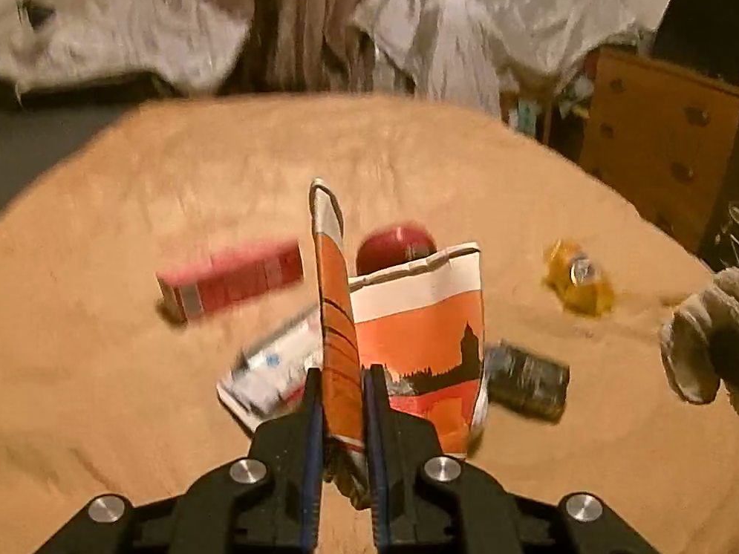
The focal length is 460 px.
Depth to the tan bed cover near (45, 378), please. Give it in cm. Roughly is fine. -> 30
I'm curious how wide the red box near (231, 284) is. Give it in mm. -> 51
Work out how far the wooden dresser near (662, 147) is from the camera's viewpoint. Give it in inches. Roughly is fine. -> 47
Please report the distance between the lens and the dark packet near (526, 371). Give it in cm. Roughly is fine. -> 32
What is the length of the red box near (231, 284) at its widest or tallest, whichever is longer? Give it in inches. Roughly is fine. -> 5
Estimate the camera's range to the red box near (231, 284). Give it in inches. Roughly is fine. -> 16
